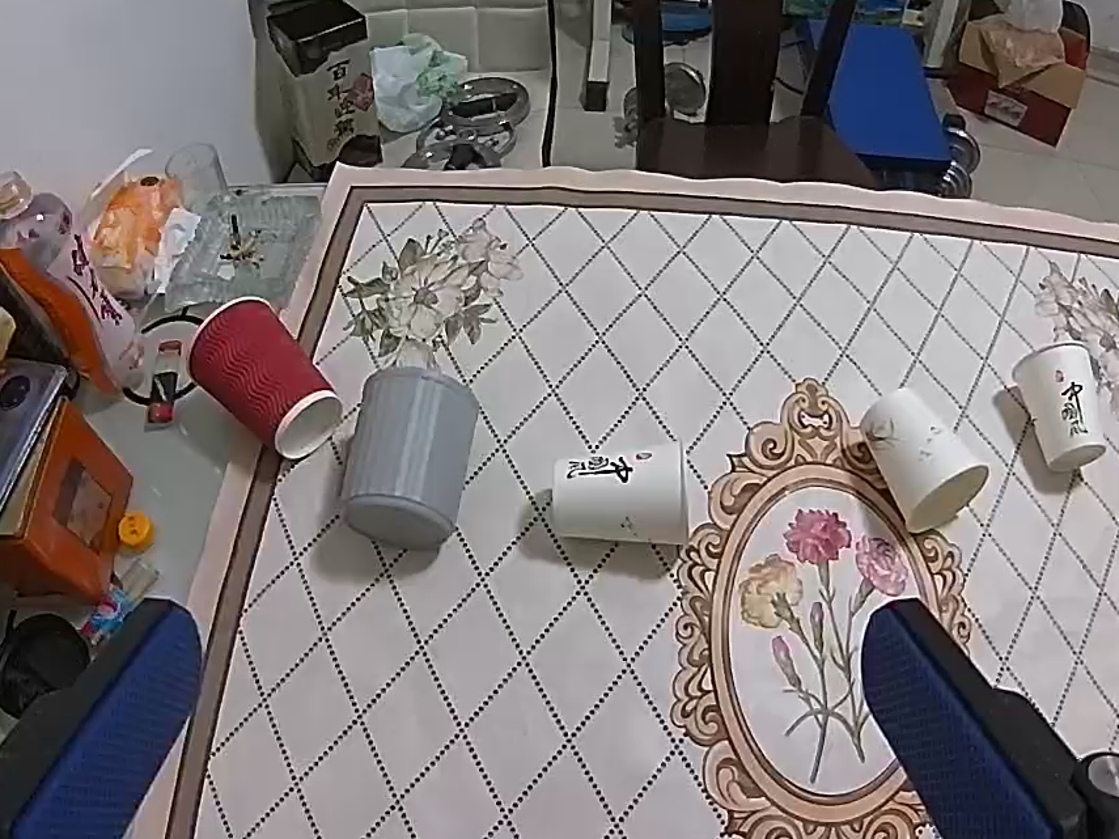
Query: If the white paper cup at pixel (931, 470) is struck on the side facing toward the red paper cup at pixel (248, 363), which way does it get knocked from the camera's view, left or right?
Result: Right
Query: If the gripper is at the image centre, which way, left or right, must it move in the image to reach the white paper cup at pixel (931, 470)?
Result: Right
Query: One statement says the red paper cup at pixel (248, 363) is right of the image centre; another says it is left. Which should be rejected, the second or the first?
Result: The first
